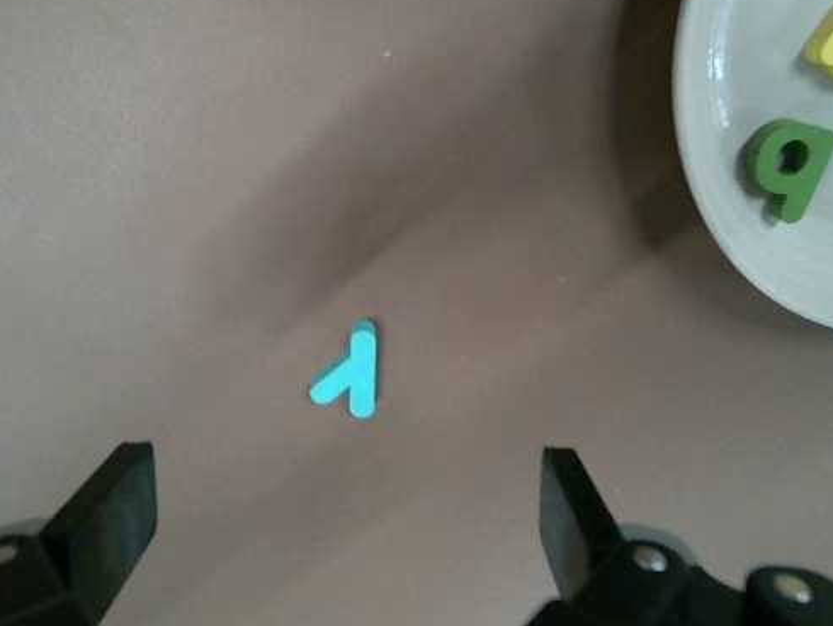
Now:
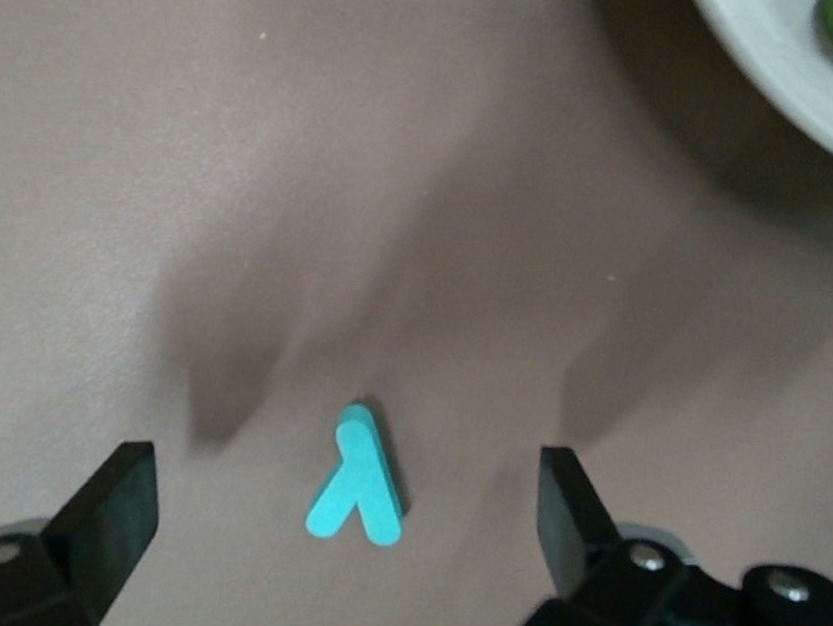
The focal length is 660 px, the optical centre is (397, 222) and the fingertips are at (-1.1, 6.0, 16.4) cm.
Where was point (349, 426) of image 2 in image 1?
[361, 334]
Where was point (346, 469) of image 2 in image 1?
[350, 363]
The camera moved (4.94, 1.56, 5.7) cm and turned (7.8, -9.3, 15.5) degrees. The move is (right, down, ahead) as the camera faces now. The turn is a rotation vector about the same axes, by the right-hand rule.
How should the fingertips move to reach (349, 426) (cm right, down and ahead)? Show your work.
Match in image 1: (361, 334)
Lens distortion: small
Without the rotation = (361, 334) rotated by (-7.8, 9.3, -15.5) degrees = (513, 421)
Disparity in x = 513 - 349 = 164 px
Pixels from centre = 513 - 397 = 116 px
Depth = (focal length * move right - pixels from centre * move ahead) / disparity = (660 * 4.94 - 116 * 5.7) / 164 = (3260.4 - 661.2) / 164 = 2599.2 / 164 = 15.8 cm
Right of the camera = (x - centre x) * depth / focal length = (349 - 397) * 15.8 / 660 = -1.1 cm
Down from the camera = (y - centre y) * depth / focal length = (426 - 222) * 15.8 / 660 = 4.9 cm
From the fingertips = (right, down, depth) - fingertips = (-1.1, 4.9, 15.8) - (-1.1, 6.0, 16.4) = (0.0, -1.1, -0.6) cm
Would closing now pinch that exact spot? maybe
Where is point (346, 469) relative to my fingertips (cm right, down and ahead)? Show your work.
Match in image 1: (350, 363)
Lens distortion: small
Without the rotation = (350, 363) rotated by (-7.8, 9.3, -15.5) degrees = (510, 454)
Disparity in x = 510 - 346 = 164 px
Pixels from centre = 510 - 397 = 113 px
Depth = (focal length * move right - pixels from centre * move ahead) / disparity = (660 * 4.94 - 113 * 5.7) / 164 = (3260.4 - 644.1) / 164 = 2616.3 / 164 = 16.0 cm
Right of the camera = (x - centre x) * depth / focal length = (346 - 397) * 16.0 / 660 = -1.2 cm
Down from the camera = (y - centre y) * depth / focal length = (469 - 222) * 16.0 / 660 = 6.0 cm
From the fingertips = (right, down, depth) - fingertips = (-1.2, 6.0, 16.0) - (-1.1, 6.0, 16.4) = (-0.1, 0.0, -0.4) cm
Would closing now pinch that exact spot? yes
